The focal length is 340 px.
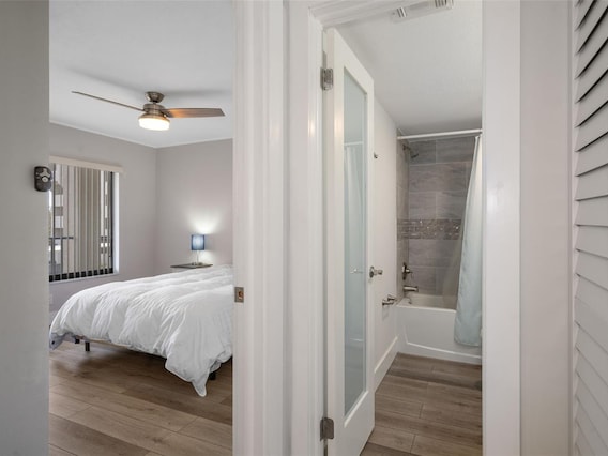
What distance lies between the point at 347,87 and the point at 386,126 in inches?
63.4

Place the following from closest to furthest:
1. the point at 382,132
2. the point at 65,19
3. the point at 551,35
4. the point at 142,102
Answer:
the point at 551,35 → the point at 65,19 → the point at 382,132 → the point at 142,102

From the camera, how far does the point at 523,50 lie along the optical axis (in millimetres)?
1008

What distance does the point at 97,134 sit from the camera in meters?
4.97

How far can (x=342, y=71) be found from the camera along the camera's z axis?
1571 millimetres

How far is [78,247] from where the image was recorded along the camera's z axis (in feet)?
15.7

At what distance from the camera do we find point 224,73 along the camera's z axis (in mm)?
2966

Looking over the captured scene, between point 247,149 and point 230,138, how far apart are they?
4305mm

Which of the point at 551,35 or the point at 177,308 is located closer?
the point at 551,35

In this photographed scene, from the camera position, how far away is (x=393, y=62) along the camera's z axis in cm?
230

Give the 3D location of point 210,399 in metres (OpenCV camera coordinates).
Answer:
(-0.68, 1.26, 2.50)

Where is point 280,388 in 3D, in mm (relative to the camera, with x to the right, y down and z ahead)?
(-89, 628, 1328)

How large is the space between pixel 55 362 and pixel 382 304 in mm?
3025

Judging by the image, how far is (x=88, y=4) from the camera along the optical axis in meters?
2.05

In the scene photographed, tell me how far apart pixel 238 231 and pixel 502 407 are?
1035mm

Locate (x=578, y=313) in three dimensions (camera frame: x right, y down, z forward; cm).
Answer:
(75, 23, 89)

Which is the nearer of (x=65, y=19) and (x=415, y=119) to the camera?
(x=65, y=19)

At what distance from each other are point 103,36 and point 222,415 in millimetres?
2740

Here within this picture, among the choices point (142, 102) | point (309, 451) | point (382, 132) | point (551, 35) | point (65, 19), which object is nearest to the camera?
point (551, 35)

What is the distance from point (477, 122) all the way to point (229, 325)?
3250mm

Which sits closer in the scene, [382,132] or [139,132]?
[382,132]

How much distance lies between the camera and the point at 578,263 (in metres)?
0.89

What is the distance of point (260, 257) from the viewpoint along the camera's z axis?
123 centimetres
